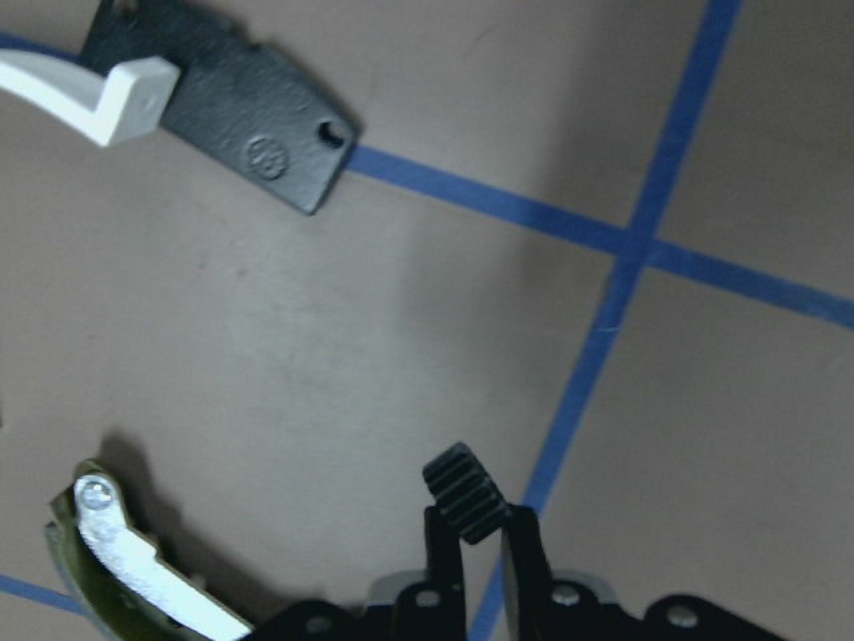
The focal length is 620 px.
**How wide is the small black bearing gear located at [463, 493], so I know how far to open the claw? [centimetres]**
about 1.5 centimetres

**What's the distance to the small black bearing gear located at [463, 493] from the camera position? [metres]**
about 0.153 metres

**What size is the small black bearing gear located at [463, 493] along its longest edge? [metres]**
about 0.023 metres

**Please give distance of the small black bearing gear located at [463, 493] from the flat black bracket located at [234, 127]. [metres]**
about 0.138 metres

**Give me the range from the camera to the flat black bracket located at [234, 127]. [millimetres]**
about 204 millimetres

